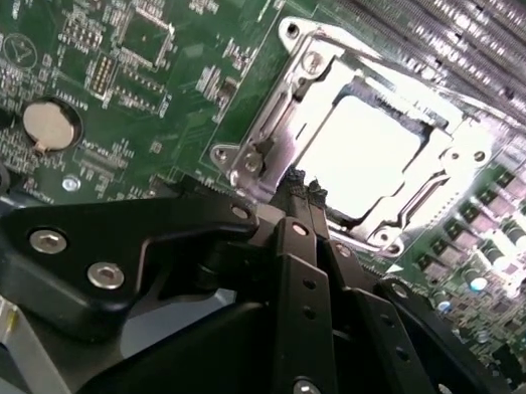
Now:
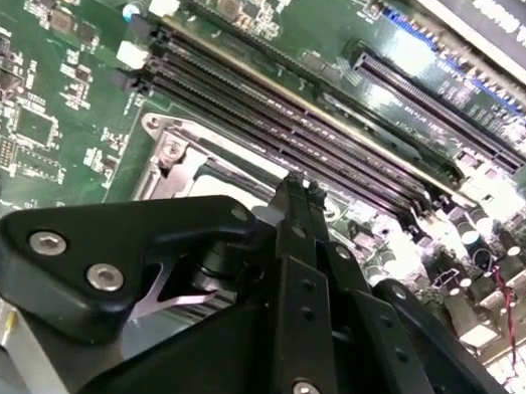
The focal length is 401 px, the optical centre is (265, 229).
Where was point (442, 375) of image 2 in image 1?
on the gripper
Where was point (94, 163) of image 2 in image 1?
[208, 88]
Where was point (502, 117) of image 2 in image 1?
out of view
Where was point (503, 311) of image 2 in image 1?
out of view
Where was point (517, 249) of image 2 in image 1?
out of view
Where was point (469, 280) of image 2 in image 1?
out of view
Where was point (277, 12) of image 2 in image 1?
out of view
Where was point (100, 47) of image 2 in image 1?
out of view
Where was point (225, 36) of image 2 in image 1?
out of view
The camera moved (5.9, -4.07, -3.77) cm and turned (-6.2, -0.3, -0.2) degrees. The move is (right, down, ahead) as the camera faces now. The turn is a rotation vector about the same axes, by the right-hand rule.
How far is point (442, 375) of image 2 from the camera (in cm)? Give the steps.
In image 1: it moves with the camera, so can't triangulate
Estimated depth ≈ 9.7 cm
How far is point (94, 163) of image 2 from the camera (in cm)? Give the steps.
In image 1: (208, 88)
Lens distortion: small
With the camera's turn undone = (208, 88) rotated by (6.2, 0.3, 0.2) degrees = (208, 37)
Disparity in y = 37 − 163 = -126 px
Pixels from centre = 37 − 229 = -192 px
Depth = (focal length × move down − pixels from centre × move ahead) ÷ disparity = (401 × (-4.07) − (-192) × (-3.77)) ÷ (-126) = (-1632.07 − 723.84) ÷ (-126) = -2355.91 ÷ (-126) = 18.7 cm
